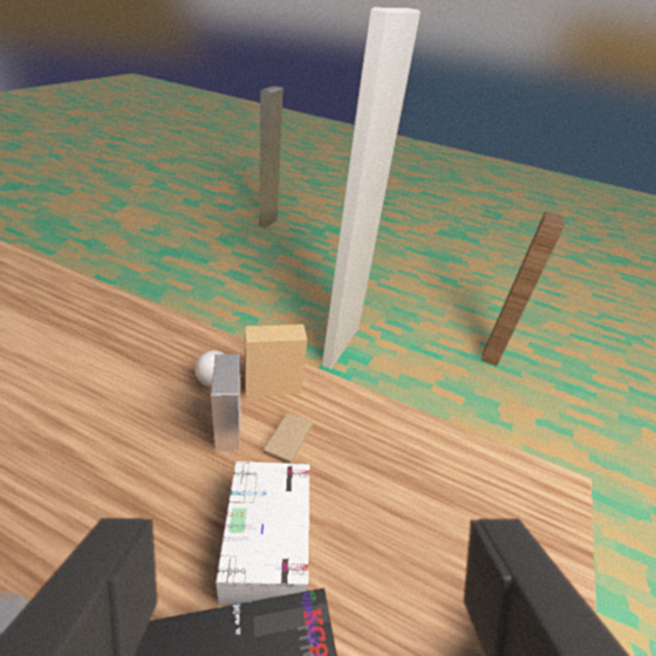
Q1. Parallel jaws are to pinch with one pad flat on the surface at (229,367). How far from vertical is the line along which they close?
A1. 0°.

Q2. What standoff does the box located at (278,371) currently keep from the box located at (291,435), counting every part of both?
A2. 30 millimetres.

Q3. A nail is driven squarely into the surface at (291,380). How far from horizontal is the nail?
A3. 0°.

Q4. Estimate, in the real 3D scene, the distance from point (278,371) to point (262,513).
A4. 159 millimetres.

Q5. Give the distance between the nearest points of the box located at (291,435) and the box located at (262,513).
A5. 25 millimetres.

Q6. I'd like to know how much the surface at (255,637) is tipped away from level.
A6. 0°.

